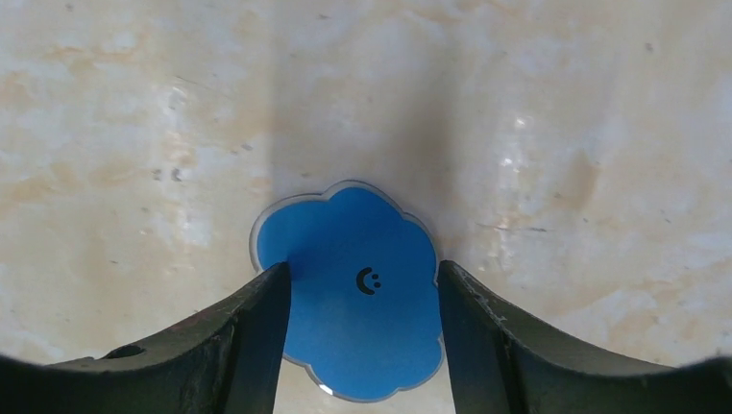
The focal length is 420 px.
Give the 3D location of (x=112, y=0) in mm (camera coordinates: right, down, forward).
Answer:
(-80, -66, 133)

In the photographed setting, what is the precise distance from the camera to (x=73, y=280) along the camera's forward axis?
16.3 centimetres

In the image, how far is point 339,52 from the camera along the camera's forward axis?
0.13 meters

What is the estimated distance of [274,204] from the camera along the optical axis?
0.486 feet

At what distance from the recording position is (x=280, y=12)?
13.1 centimetres

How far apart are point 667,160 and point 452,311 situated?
8.8 cm

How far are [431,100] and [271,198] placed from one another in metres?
0.06

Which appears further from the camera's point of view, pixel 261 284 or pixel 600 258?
pixel 600 258

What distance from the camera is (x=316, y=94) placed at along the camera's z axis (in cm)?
13.7

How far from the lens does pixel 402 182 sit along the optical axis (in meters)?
0.14

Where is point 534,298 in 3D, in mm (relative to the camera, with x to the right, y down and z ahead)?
(62, 34, 151)

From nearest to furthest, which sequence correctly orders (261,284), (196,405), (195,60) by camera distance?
(196,405) < (261,284) < (195,60)

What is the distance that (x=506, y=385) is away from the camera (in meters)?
0.07

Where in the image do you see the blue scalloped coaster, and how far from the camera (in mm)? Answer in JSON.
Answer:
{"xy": [361, 315], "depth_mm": 157}

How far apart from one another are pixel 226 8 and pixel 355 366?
0.14 m

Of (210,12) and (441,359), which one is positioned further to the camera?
(441,359)

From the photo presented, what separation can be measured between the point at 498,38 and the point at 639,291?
103 mm

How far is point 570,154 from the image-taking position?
136 millimetres
